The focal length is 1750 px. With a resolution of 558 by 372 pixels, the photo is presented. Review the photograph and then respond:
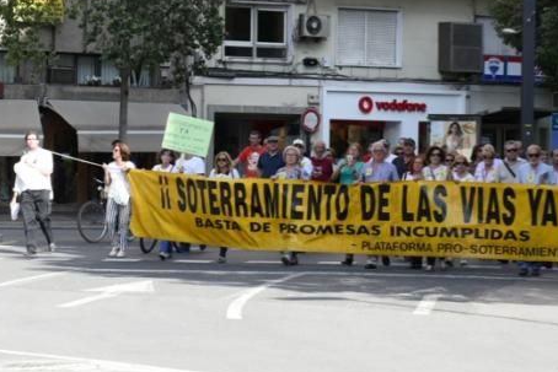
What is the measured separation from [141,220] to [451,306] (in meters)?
8.91

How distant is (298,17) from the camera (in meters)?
45.3

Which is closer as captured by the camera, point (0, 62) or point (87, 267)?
point (87, 267)

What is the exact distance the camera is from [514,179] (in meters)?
25.6

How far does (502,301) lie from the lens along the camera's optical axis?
64.5ft

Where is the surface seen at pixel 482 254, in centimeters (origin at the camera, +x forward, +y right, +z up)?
(2489, 289, -98)

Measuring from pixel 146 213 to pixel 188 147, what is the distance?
5.74 feet

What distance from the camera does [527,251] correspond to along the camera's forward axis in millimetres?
24673

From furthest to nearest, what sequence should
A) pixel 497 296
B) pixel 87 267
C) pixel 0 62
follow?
pixel 0 62 → pixel 87 267 → pixel 497 296

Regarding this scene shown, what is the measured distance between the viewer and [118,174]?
1050 inches

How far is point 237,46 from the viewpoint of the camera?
4507cm

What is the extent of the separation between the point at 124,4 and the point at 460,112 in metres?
11.2

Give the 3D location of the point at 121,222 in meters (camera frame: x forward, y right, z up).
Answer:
(26.81, -2.41, -0.56)

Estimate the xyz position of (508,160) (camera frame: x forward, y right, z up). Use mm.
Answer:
(25797, 3378, 380)

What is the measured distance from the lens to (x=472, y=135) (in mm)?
36325

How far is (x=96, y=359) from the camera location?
43.1 ft

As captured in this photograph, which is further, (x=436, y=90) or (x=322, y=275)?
(x=436, y=90)

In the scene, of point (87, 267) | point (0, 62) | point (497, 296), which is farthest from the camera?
point (0, 62)

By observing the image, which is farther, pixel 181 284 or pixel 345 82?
pixel 345 82

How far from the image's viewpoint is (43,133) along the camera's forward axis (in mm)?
43008

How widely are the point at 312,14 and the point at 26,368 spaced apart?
3360 cm

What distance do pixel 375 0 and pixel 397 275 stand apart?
23.4m

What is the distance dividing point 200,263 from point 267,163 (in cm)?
221
